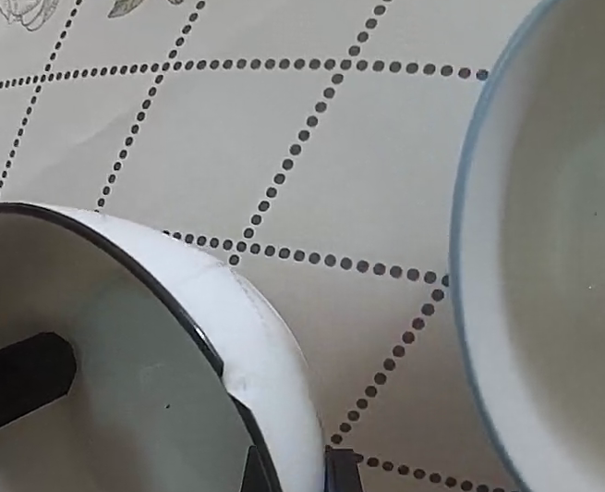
Say how far the surface at 54,391 is from the surface at 122,320.
2.8 centimeters
Say how far the surface at 440,426 is from the surface at 498,326.
7.3 centimeters
Say how far the surface at 344,66 is from the surface at 86,76.
9.9 centimeters
